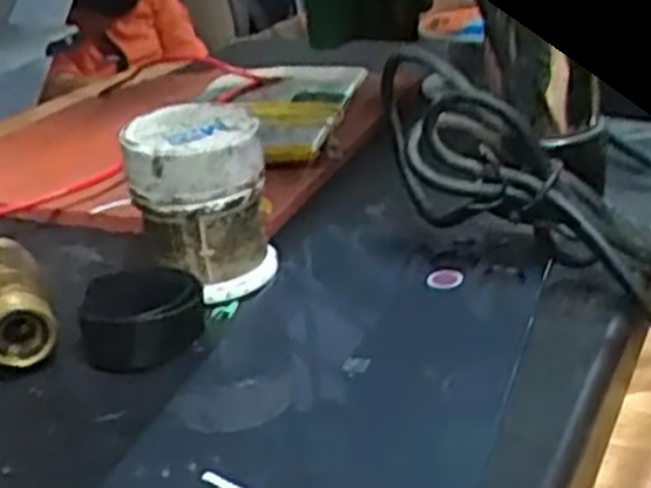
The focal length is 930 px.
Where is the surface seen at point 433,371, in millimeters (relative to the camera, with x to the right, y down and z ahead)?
(29, 35, 251)

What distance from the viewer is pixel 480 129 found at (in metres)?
0.21

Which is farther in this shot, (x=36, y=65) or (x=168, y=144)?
(x=36, y=65)

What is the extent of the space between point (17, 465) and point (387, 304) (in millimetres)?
98

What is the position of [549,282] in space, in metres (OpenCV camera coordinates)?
(0.055, 0.009, 0.223)

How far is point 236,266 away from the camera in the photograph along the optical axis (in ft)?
0.77

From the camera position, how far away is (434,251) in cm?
24.5

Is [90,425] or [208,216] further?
[208,216]

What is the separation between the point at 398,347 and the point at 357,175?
6.3cm

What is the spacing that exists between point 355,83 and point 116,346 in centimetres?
16.6

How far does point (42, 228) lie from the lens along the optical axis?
0.29 m

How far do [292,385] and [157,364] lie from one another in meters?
0.05

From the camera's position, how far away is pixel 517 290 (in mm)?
228

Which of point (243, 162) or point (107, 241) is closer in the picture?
point (243, 162)

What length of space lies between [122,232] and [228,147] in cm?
7.5

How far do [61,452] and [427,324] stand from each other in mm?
97

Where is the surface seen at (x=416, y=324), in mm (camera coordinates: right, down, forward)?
(24, 21, 243)

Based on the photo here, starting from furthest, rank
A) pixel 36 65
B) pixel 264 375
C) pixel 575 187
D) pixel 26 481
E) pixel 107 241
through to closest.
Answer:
pixel 36 65
pixel 107 241
pixel 264 375
pixel 575 187
pixel 26 481

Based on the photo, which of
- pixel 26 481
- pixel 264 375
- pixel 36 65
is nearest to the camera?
pixel 26 481

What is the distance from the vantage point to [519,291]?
0.23 metres

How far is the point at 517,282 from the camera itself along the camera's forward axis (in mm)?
230

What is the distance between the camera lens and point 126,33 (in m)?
2.00

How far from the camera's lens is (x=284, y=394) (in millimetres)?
253
